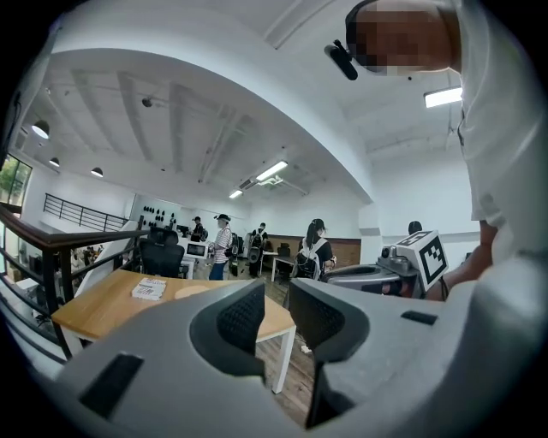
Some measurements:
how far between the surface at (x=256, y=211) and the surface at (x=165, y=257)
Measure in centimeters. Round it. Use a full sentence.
The distance of the surface at (x=256, y=211) from the surface at (x=165, y=257) is about 506 cm.
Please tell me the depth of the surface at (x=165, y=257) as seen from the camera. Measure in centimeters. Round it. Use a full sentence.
Along the camera's viewing axis, the surface at (x=165, y=257) is 110 cm out.
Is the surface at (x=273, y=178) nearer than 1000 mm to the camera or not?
No
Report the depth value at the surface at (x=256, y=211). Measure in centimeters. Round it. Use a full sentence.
Relative to the camera, the surface at (x=256, y=211) sits at a depth of 611 cm.
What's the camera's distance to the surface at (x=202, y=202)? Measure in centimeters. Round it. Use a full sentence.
The distance between the lens and the surface at (x=202, y=202) is 563 cm.
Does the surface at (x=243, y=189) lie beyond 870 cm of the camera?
No
